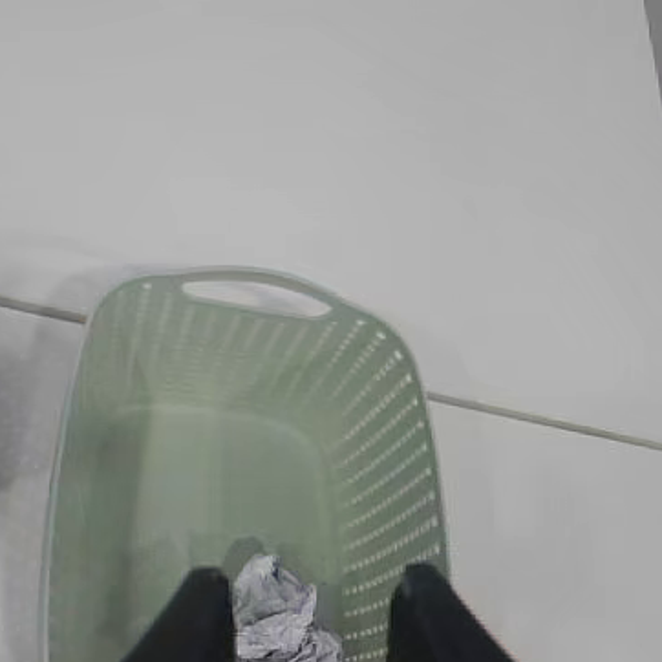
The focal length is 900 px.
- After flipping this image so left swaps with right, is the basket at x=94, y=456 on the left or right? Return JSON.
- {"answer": "right"}
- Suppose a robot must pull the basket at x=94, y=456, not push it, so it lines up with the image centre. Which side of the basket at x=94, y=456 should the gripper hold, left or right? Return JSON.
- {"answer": "right"}
